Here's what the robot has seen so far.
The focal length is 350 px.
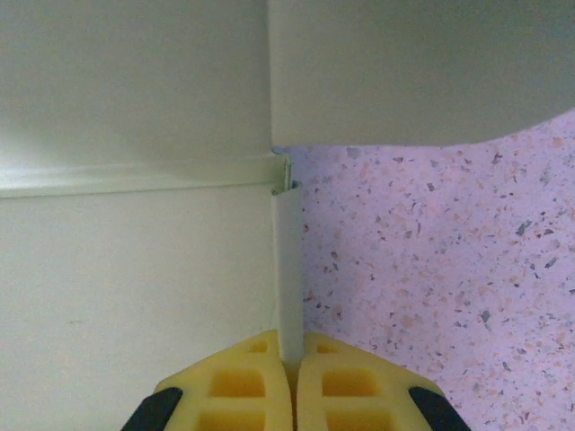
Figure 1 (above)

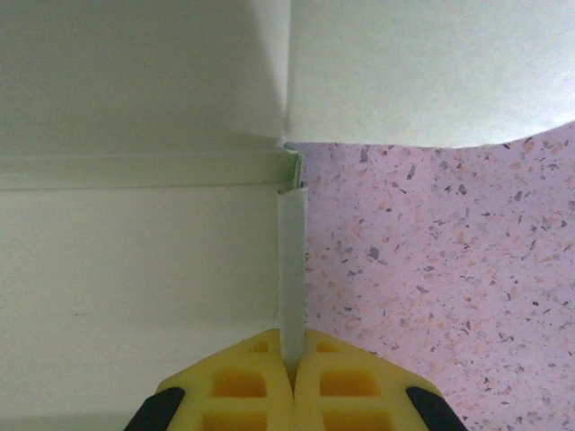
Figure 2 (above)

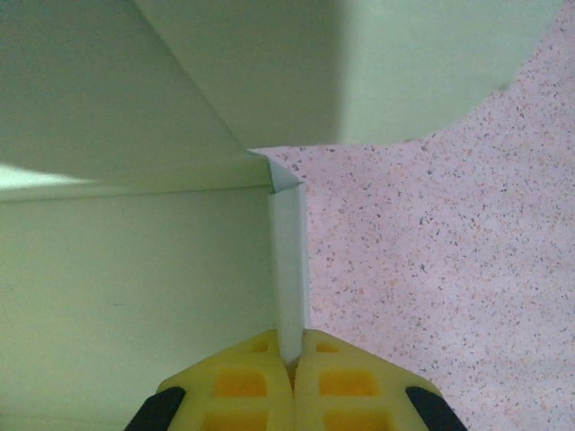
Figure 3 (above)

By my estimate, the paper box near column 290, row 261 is 2.8 inches from the camera.
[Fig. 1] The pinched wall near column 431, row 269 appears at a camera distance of 4.6 inches.
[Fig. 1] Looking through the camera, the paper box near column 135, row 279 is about 4.3 inches away.
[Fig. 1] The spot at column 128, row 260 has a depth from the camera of 4.2 inches.
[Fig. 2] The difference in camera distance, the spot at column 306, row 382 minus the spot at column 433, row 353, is -2.2 inches.
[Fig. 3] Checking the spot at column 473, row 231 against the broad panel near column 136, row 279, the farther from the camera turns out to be the spot at column 473, row 231.
